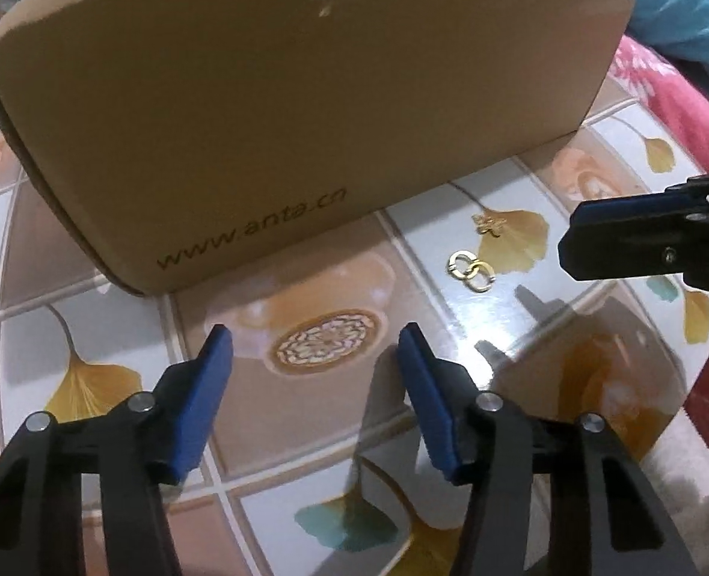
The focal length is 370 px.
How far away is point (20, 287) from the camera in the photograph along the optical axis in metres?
0.118

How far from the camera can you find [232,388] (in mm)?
114

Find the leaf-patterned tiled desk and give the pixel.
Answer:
(122,388)

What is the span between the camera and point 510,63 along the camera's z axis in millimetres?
111

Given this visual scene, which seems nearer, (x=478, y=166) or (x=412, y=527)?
(x=412, y=527)

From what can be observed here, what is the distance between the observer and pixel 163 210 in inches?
3.63

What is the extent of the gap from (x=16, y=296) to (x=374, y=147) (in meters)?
0.167

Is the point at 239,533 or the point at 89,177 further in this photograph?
the point at 239,533

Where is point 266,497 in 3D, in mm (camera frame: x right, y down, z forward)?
(-25, 64, 98)

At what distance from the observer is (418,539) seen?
0.094m

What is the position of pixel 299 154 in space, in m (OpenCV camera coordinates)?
(-0.016, -0.038, 0.102)

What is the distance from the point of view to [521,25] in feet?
0.314

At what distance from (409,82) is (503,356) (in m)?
0.099

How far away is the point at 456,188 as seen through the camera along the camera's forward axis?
0.542 ft

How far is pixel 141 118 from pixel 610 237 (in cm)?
14.0

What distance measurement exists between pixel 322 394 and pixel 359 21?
0.351ft

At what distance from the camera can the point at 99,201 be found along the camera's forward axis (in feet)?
0.252

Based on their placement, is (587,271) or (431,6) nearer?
(431,6)
